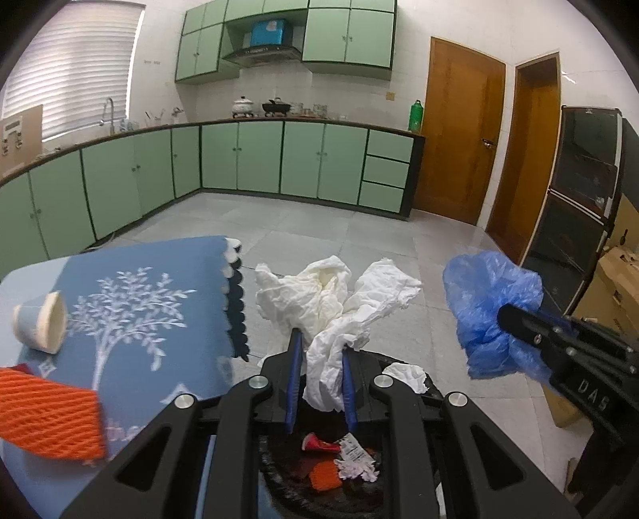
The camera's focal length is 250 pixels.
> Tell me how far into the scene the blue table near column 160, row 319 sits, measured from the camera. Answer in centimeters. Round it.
Approximately 22 centimeters.
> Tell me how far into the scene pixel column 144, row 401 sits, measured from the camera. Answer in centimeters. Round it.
Its depth is about 14 centimeters.
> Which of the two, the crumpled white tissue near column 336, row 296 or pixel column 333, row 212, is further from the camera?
Pixel column 333, row 212 is the farther one.
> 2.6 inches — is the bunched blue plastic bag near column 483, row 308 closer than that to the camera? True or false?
false
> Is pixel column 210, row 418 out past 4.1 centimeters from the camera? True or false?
true
